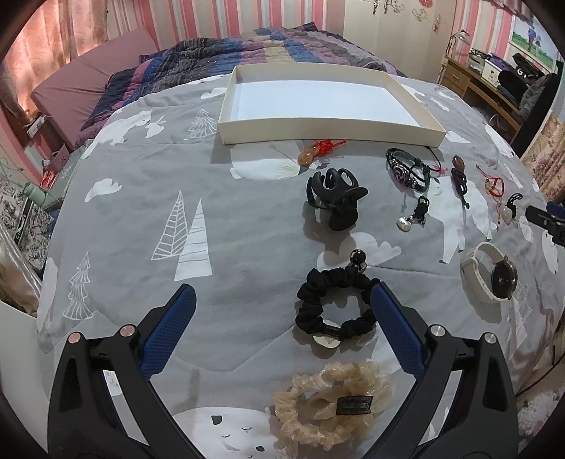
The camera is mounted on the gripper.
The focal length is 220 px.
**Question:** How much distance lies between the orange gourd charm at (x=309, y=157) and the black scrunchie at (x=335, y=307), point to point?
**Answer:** 6.3 inches

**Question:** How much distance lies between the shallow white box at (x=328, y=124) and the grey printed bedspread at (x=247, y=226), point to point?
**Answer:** 6.1 inches

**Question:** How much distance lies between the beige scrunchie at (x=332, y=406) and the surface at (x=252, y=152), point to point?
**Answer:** 10.2 inches

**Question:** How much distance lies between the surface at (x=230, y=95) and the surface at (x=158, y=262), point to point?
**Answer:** 10.6 inches

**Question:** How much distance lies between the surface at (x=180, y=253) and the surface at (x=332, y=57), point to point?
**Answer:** 56.2 inches

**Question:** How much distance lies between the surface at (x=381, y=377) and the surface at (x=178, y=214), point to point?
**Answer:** 9.0 inches

